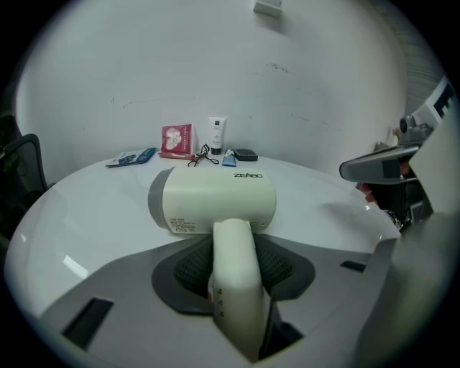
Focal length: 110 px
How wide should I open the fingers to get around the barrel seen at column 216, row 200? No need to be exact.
around 5 cm
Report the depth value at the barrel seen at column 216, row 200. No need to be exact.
around 9 cm
